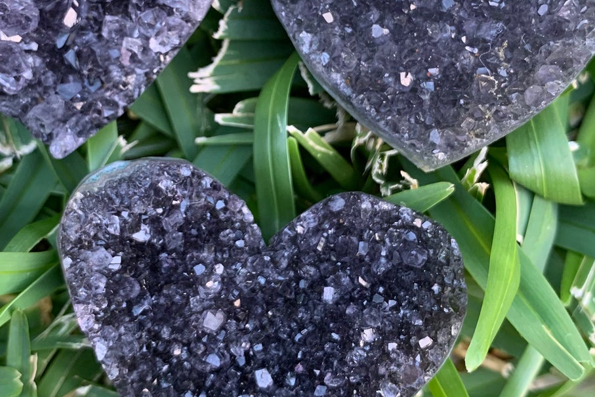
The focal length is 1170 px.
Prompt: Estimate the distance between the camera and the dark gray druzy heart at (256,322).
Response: 17.9 cm, roughly.

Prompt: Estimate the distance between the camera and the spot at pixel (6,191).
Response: 18.9 cm, roughly.

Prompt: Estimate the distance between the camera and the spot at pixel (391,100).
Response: 17.8 cm, roughly.

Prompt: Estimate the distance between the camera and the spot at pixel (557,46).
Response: 18.0 cm, roughly.

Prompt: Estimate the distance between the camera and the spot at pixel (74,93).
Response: 17.9 cm, roughly.

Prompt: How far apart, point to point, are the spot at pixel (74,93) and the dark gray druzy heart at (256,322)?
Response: Roughly 4.5 cm in a straight line.

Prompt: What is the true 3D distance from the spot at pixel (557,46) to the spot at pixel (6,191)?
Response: Estimated: 9.1 cm.

